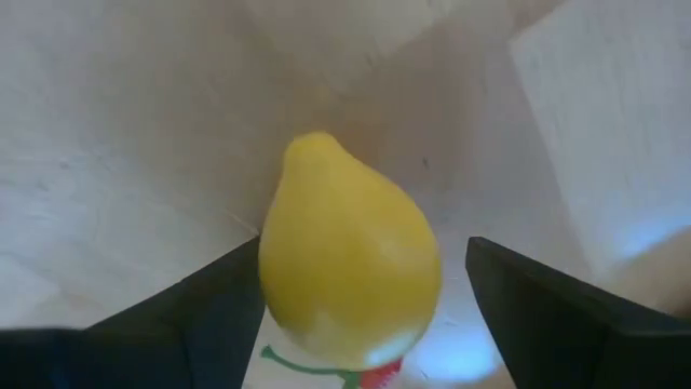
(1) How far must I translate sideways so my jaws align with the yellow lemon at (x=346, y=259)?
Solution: 1.0 centimeters to the left to line up with the yellow lemon at (x=346, y=259).
